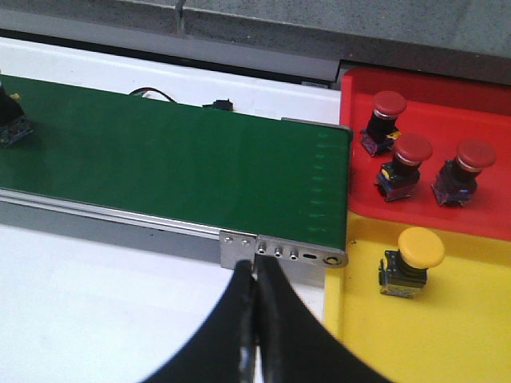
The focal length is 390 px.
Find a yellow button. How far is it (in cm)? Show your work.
Pixel: (421, 247)
Edge pixels: (398, 247), (444, 247)
Size in pixels = 444 − 398 = 46 px
True size ≈ 3.7 cm
Depth = focal length × true size ÷ size in pixels = 390 × 3.7 ÷ 46 = 31.4 cm
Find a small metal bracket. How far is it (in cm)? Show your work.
Pixel: (236, 245)
Edge pixels: (220, 249), (255, 249)
Size in pixels = 255 − 220 = 35 px
True size ≈ 3.4 cm
Depth = focal length × true size ÷ size in pixels = 390 × 3.4 ÷ 35 = 37.9 cm
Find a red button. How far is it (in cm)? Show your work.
Pixel: (389, 103)
Edge pixels: (374, 103), (406, 103)
Size in pixels = 406 − 374 = 32 px
True size ≈ 3.6 cm
Depth = focal length × true size ÷ size in pixels = 390 × 3.6 ÷ 32 = 43.9 cm
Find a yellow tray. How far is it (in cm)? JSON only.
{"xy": [448, 334], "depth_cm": 36.5}
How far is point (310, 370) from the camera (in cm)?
6.2
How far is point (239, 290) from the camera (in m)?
0.091
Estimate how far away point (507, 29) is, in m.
0.524
